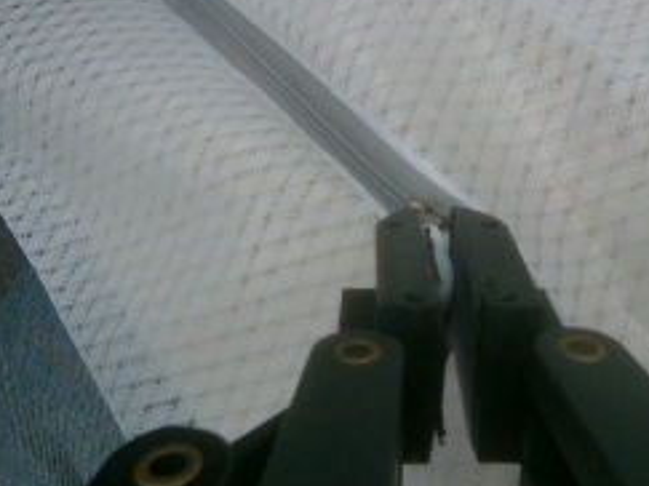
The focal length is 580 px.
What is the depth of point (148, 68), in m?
0.180
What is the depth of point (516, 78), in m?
0.156
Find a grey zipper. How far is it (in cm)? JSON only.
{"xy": [375, 164], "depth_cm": 16.1}
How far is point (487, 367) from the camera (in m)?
0.076
